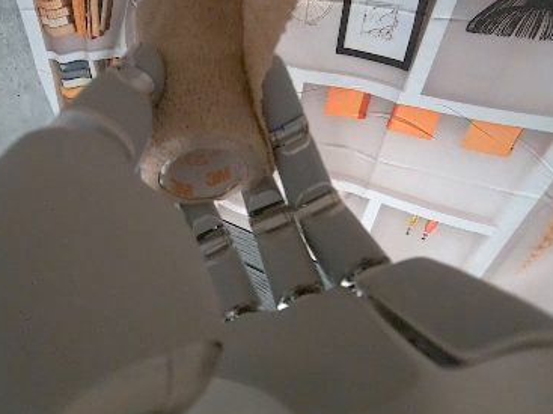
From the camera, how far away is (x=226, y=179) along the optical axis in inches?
5.13

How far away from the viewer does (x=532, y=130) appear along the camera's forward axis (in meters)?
0.533

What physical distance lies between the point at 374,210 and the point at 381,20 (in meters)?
0.283

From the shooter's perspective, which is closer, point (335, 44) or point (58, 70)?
point (335, 44)

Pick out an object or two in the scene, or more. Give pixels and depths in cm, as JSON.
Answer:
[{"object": "wrap", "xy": [199, 115], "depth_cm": 11.3}]

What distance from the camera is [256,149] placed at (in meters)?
0.124

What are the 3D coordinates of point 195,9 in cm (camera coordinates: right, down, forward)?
(-3.2, -7.0, 12.9)

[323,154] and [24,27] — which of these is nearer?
[323,154]

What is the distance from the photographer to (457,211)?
620 mm

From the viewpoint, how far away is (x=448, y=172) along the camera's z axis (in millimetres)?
594

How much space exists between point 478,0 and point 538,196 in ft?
0.852

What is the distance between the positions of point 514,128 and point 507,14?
13.3 centimetres

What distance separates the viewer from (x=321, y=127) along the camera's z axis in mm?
617

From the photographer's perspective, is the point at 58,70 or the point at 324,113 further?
the point at 58,70

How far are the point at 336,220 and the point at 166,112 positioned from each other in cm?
6.7

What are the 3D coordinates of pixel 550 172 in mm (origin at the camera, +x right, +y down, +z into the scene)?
(347, -39, 551)

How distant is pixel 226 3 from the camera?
13.6 cm

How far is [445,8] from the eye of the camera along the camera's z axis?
0.490 meters
